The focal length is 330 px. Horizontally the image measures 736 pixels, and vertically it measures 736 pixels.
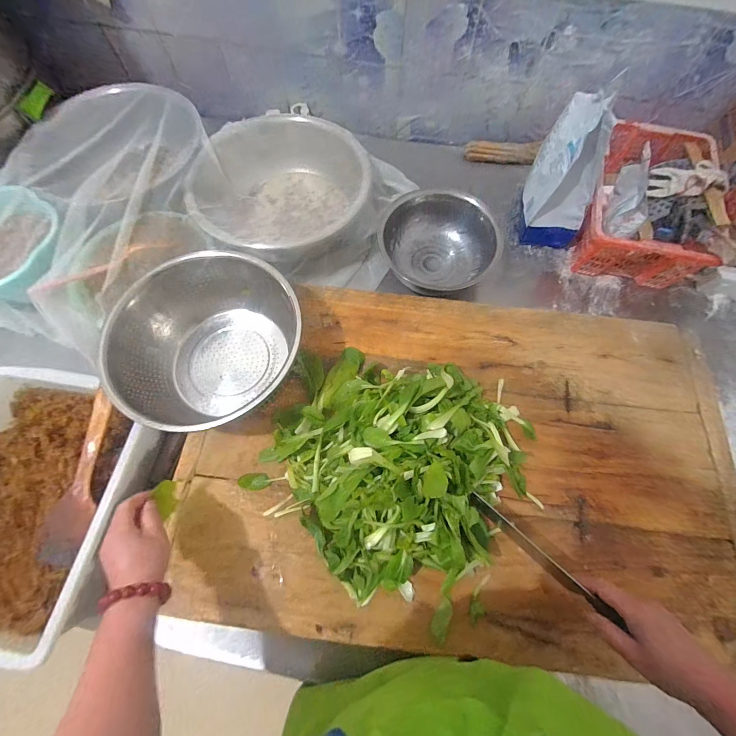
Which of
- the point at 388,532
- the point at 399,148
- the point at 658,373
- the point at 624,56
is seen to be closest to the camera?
the point at 388,532

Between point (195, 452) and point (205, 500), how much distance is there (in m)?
0.082

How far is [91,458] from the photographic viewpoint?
51.2cm

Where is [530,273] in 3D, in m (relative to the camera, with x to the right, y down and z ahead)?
(0.388, -0.225, 0.783)

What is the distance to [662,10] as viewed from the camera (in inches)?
25.40

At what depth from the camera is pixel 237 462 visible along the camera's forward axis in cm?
53.9

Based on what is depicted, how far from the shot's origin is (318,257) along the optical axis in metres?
0.678

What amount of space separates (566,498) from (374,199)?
0.673 metres

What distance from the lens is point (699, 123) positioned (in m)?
0.786

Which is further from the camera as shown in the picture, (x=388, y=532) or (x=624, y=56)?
(x=624, y=56)

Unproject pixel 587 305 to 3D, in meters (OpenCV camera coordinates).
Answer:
(0.491, -0.141, 0.733)

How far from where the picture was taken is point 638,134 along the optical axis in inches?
30.26

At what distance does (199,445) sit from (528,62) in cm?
106.4

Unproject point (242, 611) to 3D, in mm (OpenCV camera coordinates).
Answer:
(-180, 348, 469)

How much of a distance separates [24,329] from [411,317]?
0.800m

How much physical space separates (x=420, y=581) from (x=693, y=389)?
587mm

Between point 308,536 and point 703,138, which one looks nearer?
point 308,536

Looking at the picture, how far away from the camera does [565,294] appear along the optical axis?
74.7 cm

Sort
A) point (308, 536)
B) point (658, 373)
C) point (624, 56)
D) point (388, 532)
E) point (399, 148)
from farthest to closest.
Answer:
point (399, 148) > point (624, 56) > point (658, 373) > point (308, 536) > point (388, 532)

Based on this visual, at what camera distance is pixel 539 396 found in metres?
0.593

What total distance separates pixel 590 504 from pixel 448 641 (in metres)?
0.298

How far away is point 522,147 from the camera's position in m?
0.844

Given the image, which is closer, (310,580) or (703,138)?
(310,580)
